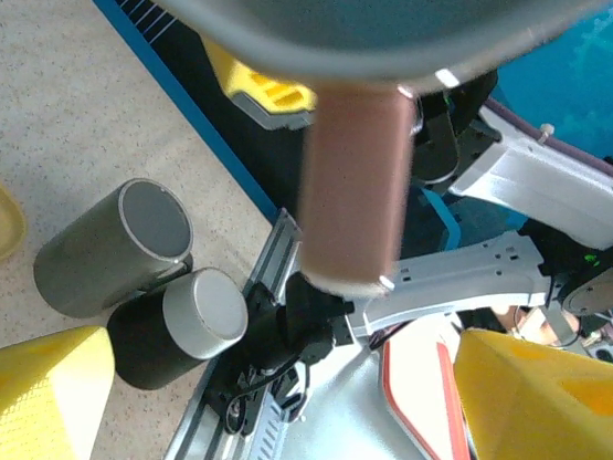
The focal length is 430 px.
If the picture were reflected across its vertical centre line, is the grey mug at (116, 250) then to the right or left of the handle at (353, 184)? Answer: Right.
With x counting up from the image's left edge, would assigning the grey mug at (116, 250)'s x to the handle at (353, 184) by mistake give an x that is too large or too small? Answer: Too small.
A list sorted from nearest to farthest from the camera puts the handle at (353, 184) before the grey mug at (116, 250). Is that order wrong or correct? Answer: Correct.
A shout from the camera bounces off each object. Which of the handle at (353, 184) or the grey mug at (116, 250) sends its echo back quicker? Answer: The handle.
